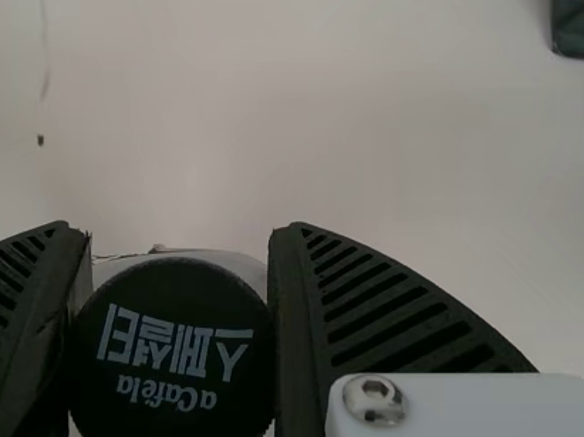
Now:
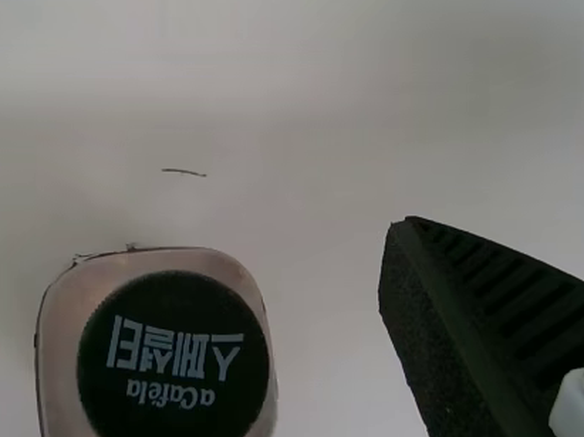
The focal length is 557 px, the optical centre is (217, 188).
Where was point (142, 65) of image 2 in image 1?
[387, 221]
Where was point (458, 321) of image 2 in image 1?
on the gripper
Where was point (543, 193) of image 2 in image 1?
out of view
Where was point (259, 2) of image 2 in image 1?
[483, 165]
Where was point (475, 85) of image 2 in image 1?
out of view
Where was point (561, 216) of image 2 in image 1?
out of view
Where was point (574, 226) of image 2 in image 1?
out of view
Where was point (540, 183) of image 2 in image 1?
out of view
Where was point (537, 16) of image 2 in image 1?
out of view
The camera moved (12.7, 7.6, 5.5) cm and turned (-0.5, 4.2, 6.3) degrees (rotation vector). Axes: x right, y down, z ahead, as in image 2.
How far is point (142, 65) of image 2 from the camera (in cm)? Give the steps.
In image 1: (387, 221)
Lens distortion: small
With the camera's turn undone = (387, 221) rotated by (0.5, -4.2, -6.3) degrees = (346, 199)
Parallax in x = 346 − 142 = 204 px
Pixels from centre = 346 − 217 = 129 px
Depth = (focal length × move right − pixels from centre × move ahead) / parallax = (557 × 12.7 − 129 × 5.5) / 204 = (7073.9 − 709.5) / 204 = 6364.4 / 204 = 31.2 cm
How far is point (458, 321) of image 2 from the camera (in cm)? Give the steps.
In image 1: it moves with the camera, so can't triangulate
Depth by eye ≈ 8.5 cm
